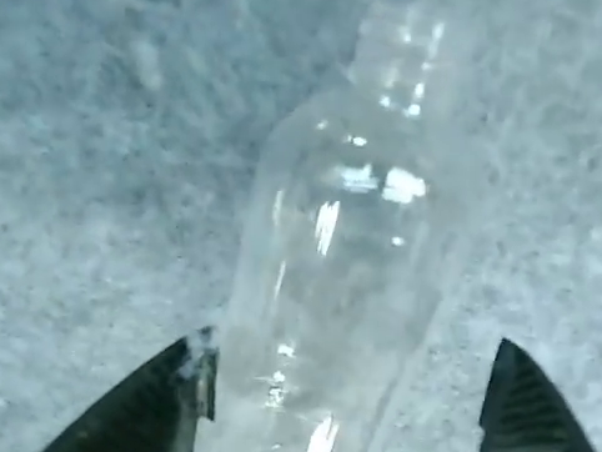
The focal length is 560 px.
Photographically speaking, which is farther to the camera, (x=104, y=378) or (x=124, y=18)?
(x=104, y=378)

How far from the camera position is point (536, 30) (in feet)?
0.368

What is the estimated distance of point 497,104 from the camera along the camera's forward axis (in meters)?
0.118

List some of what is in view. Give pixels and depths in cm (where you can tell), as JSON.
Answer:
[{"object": "clear bottle", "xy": [346, 230]}, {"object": "grey counter", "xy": [16, 130], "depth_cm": 12.6}]

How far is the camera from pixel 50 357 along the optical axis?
0.153 meters

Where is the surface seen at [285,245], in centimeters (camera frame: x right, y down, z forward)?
(-0.4, 0.4, 12.7)

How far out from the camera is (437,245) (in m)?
0.131

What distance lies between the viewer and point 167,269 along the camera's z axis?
13.9cm

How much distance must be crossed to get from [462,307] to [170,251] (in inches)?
2.87

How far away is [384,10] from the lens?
0.366ft

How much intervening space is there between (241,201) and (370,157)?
0.031 m

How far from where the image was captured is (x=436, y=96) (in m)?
0.118

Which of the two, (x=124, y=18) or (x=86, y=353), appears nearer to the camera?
(x=124, y=18)

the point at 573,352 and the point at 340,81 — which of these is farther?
the point at 573,352

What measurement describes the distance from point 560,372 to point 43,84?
141mm

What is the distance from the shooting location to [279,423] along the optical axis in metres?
0.147

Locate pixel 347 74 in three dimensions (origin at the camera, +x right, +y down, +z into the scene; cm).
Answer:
(1.0, -3.1, 11.7)

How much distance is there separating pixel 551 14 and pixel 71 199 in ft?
0.360
